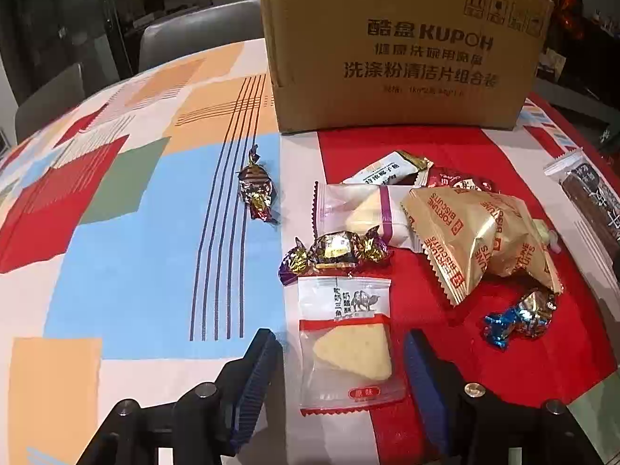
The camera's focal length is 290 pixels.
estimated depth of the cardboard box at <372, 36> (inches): 6.0
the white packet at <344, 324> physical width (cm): 3.9
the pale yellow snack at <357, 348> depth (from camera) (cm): 12.0
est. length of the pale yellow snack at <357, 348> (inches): 1.2
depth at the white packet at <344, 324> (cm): 12.4
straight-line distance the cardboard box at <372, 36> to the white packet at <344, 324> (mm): 184
